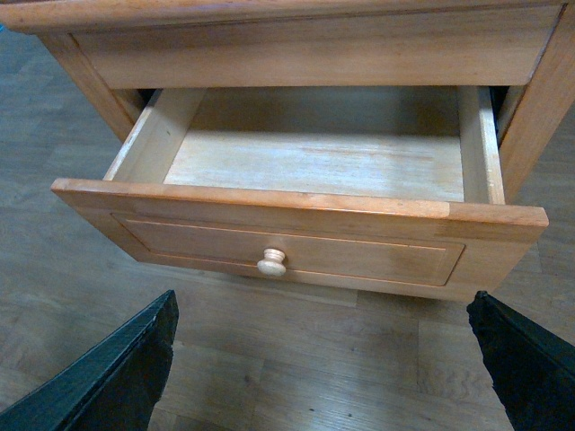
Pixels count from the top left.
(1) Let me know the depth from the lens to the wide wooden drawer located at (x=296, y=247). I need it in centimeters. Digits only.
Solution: 29.4
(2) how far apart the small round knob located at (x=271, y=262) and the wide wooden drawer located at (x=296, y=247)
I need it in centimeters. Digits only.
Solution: 2.5
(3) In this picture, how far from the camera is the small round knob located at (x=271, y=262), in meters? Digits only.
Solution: 0.297
